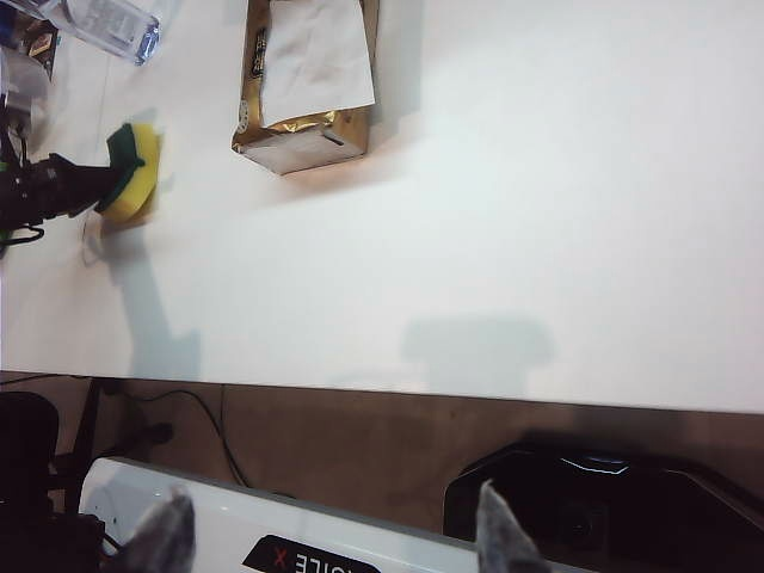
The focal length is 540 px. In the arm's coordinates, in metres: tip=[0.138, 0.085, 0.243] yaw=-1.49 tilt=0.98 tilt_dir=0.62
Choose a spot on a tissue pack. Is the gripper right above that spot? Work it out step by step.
Tissue pack: at (327, 136)
Where the gripper would land: (647, 453)
Error right in the image: about -0.182 m
Error up in the image: about 0.208 m
Image right, in the arm's axes = (cos(yaw), sin(yaw)) = (cos(-1.49), sin(-1.49)) = (0.081, -0.997)
Image up, in the arm's axes = (-sin(yaw), cos(yaw)) = (0.997, 0.081)
Move = error right * image right + error up * image up = -0.182 * (0.081, -0.997) + 0.208 * (0.997, 0.081) = (0.193, 0.198) m
Goal = tip + move = (0.138, 0.085) + (0.193, 0.198) = (0.331, 0.283) m
Distance to move = sqrt(0.193^2 + 0.198^2) = 0.277 m
Lined up (within 0.02 m)? 0.277 >= 0.02, so no
